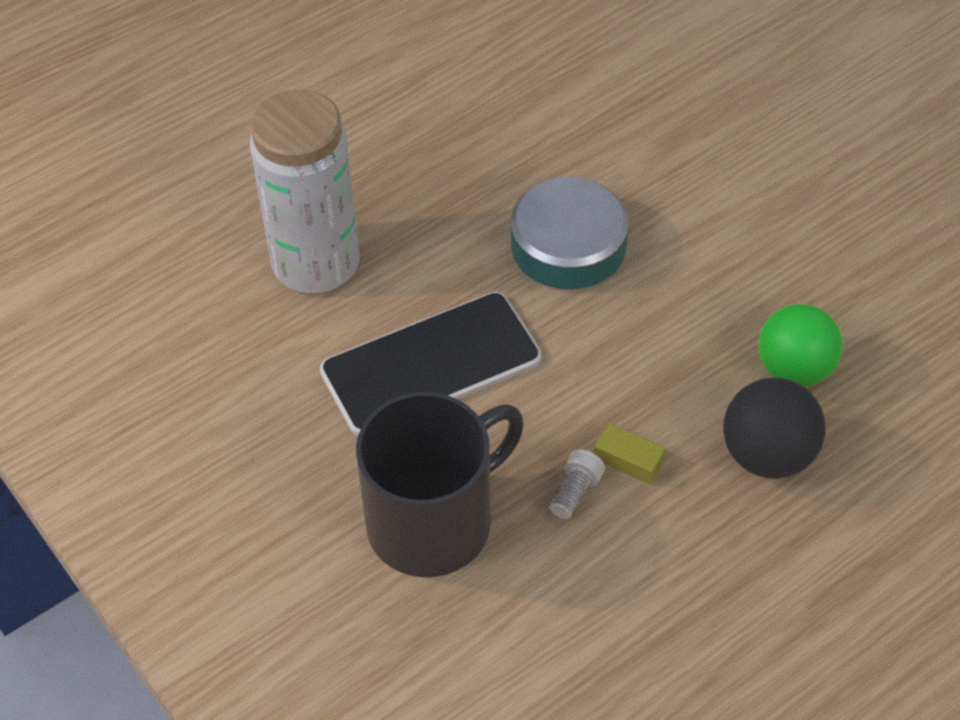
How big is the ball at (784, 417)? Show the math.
Real size: about 6.5 cm
Edge pixels: (738, 463), (810, 392)
Apparent size = sqrt((810 - 738)^2 + (463 - 392)^2) = 101 px
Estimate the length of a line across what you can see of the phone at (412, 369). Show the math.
Real size: about 14.5 cm
Edge pixels: (335, 401), (524, 325)
Apparent size = sqrt((524 - 335)^2 + (401 - 325)^2) = 204 px
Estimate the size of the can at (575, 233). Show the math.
Real size: about 8.3 cm
Edge pixels: (511, 233), (627, 233)
Apparent size = 627 - 511 = 116 px
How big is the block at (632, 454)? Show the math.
Real size: about 4.5 cm
Edge pixels: (599, 440), (660, 467)
Apparent size = sqrt((660 - 599)^2 + (467 - 440)^2) = 67 px
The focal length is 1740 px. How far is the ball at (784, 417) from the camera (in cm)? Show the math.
Distance = focal length * real size / apparent size = 1740 * 6.5 / 101 = 112.0 cm
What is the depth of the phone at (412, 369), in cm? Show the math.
Distance = focal length * real size / apparent size = 1740 * 14.5 / 204 = 123.7 cm
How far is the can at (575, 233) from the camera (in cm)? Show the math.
Distance = focal length * real size / apparent size = 1740 * 8.3 / 116 = 124.5 cm
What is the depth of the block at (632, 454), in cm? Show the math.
Distance = focal length * real size / apparent size = 1740 * 4.5 / 67 = 116.9 cm
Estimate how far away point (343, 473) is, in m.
1.168
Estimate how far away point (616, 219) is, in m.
1.249
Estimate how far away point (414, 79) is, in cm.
138.3
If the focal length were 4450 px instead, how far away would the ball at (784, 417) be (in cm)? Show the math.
Distance = focal length * real size / apparent size = 4450 * 6.5 / 101 = 286.4 cm
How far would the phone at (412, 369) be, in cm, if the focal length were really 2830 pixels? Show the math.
Distance = focal length * real size / apparent size = 2830 * 14.5 / 204 = 201.2 cm
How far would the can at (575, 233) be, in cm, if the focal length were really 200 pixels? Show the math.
Distance = focal length * real size / apparent size = 200 * 8.3 / 116 = 14.3 cm
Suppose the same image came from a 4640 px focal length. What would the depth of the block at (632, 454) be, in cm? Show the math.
Distance = focal length * real size / apparent size = 4640 * 4.5 / 67 = 311.6 cm
